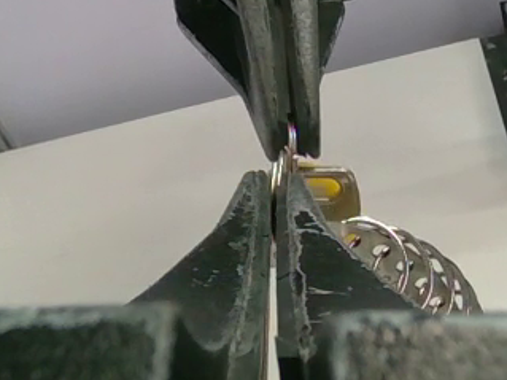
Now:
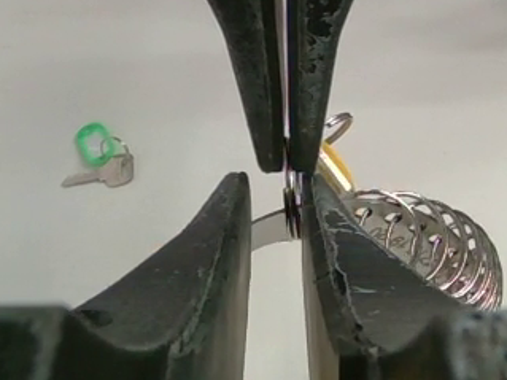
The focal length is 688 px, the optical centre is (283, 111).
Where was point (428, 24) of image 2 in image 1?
[434, 191]
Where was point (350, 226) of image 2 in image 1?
on the gripper
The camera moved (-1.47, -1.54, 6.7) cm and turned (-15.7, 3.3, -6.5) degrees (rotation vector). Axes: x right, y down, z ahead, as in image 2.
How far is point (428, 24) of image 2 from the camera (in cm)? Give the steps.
In image 1: (434, 191)
Lens distortion: small
Without the rotation = (434, 191) rotated by (15.7, -3.3, 6.5) degrees = (394, 16)
Shift in x = 394 − 428 = -34 px
Pixels from centre = 394 − 283 = 111 px
Depth = (focal length × move right − pixels from centre × move ahead) ÷ shift = (688 × (-1.47) − 111 × 6.7) ÷ (-34) = (-1011.36 − 743.7) ÷ (-34) = -1755.06 ÷ (-34) = 51.6 cm
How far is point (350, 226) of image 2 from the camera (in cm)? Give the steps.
In image 1: it moves with the camera, so can't triangulate
Depth ≈ 11.1 cm
